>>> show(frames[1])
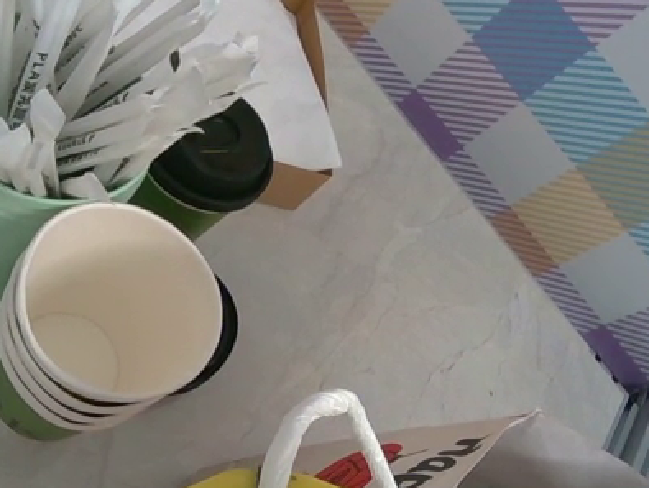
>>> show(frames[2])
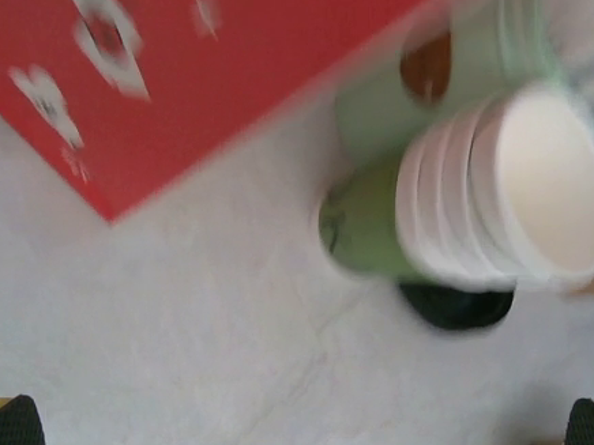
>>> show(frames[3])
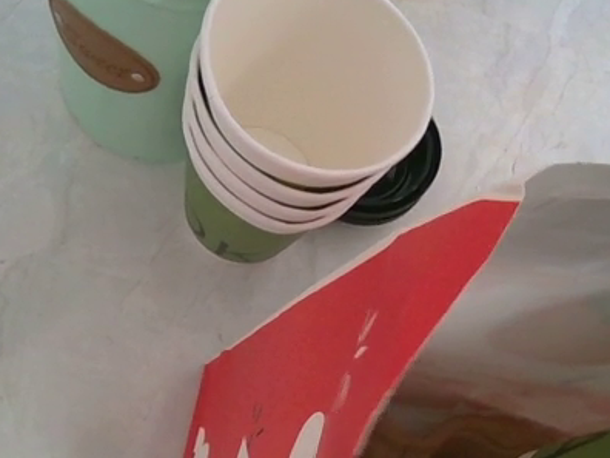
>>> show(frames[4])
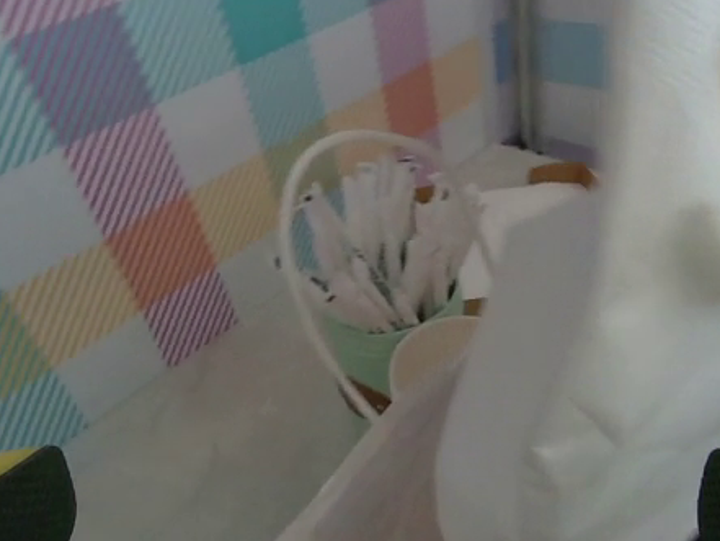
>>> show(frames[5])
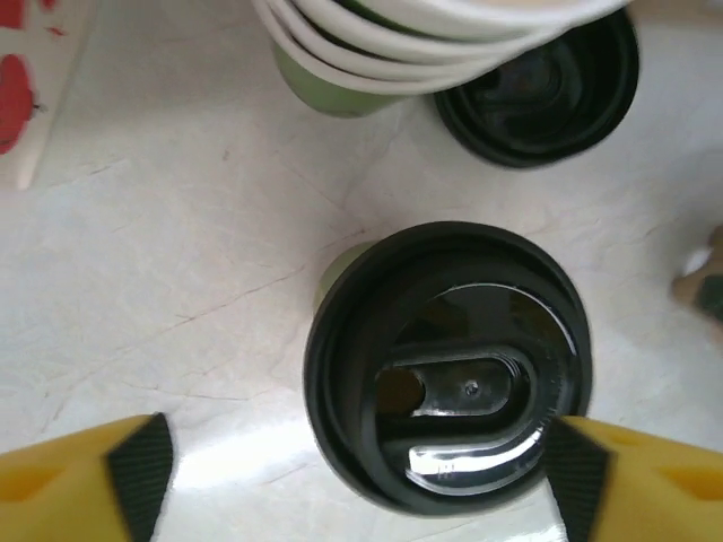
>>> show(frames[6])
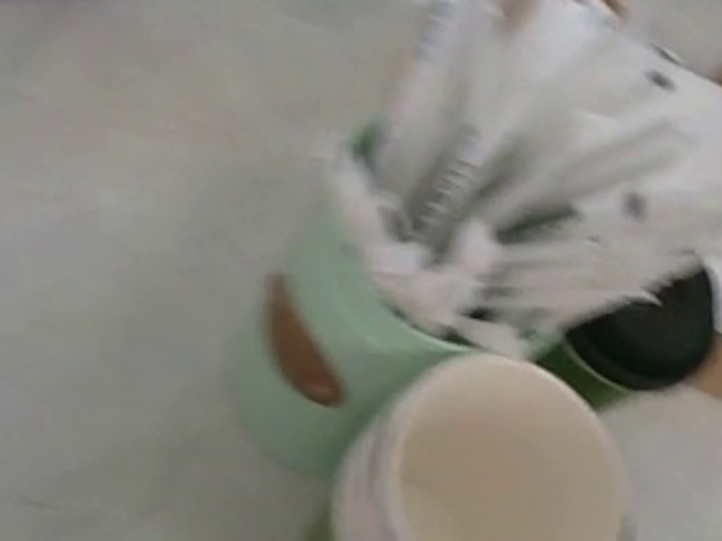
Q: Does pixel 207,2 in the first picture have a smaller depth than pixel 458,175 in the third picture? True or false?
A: true
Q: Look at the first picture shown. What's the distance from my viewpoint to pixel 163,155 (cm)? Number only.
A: 35.8
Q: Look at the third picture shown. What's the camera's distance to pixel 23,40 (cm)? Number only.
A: 35.9
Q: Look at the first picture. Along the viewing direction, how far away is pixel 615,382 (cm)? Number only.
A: 71.5
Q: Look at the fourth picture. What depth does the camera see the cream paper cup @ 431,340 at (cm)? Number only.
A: 41.6
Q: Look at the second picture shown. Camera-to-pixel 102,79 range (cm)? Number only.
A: 18.0
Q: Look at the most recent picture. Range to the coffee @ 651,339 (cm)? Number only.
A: 40.4
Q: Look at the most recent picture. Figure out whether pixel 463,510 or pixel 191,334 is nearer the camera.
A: pixel 463,510
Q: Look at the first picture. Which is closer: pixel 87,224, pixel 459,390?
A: pixel 87,224
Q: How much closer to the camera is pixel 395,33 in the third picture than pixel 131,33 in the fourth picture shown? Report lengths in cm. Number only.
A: 27.5
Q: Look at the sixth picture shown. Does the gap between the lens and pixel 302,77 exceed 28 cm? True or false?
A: true
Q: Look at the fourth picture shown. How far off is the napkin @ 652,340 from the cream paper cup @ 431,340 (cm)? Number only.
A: 29.6
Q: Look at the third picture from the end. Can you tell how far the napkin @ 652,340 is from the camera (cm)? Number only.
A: 12.1
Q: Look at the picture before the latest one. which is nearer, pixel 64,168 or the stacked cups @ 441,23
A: stacked cups @ 441,23
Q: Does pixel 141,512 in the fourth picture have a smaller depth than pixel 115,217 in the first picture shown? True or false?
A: false
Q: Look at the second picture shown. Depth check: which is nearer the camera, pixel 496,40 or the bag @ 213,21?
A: bag @ 213,21
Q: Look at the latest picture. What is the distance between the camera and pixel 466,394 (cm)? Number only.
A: 34.3
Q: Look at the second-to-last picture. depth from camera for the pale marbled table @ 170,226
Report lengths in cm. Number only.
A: 21.1
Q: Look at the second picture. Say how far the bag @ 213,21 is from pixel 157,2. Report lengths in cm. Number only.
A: 1.9
